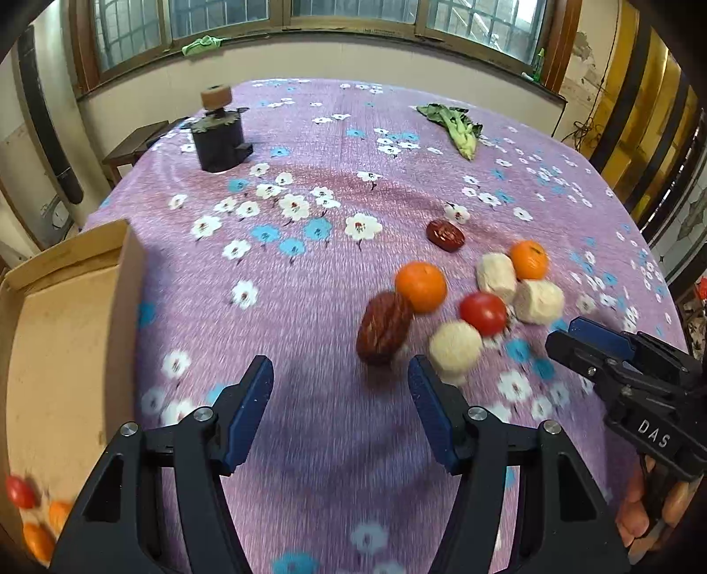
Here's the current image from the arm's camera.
1. Can you estimate how far the wrinkled red date at pixel column 386, row 319 is from the green vegetable at pixel column 462, row 130?
328mm.
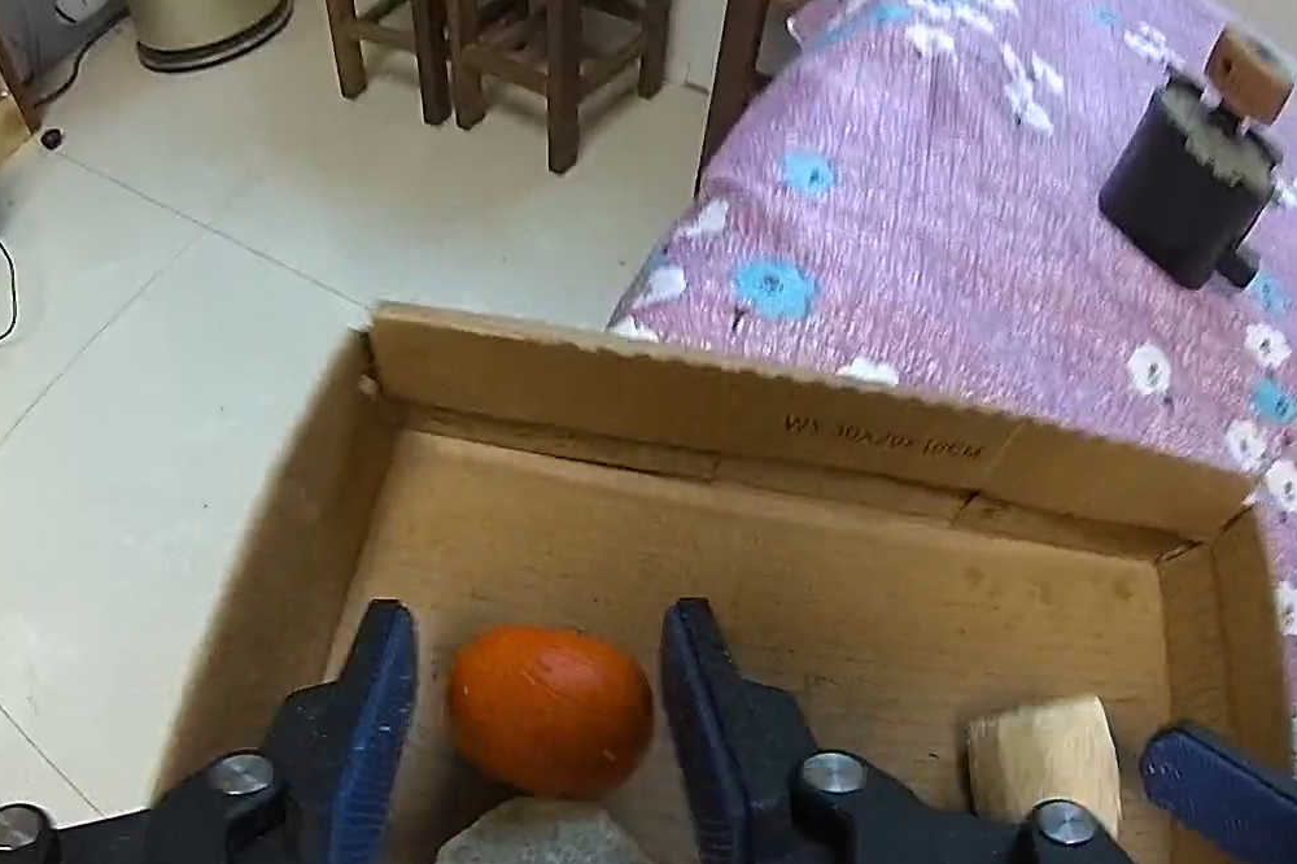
2. Can you estimate how far the box at pixel column 903, row 562 is from the smooth round orange at pixel column 550, row 714?
93mm.
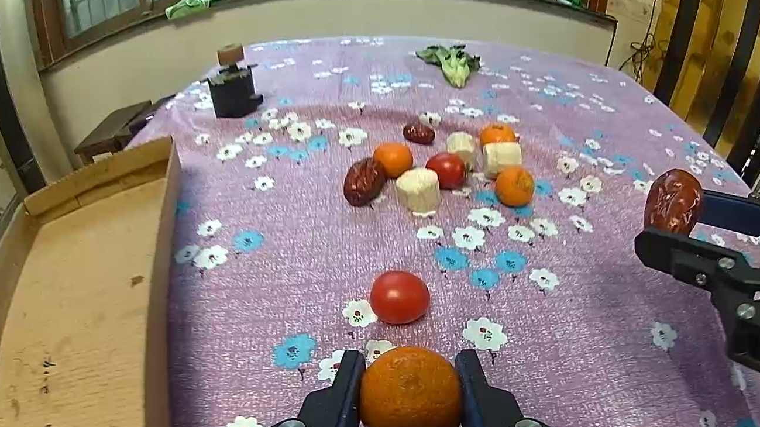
3. Can you estimate how far the orange at pixel column 408, row 394 is from the red tomato at pixel column 398, row 293?
97mm.
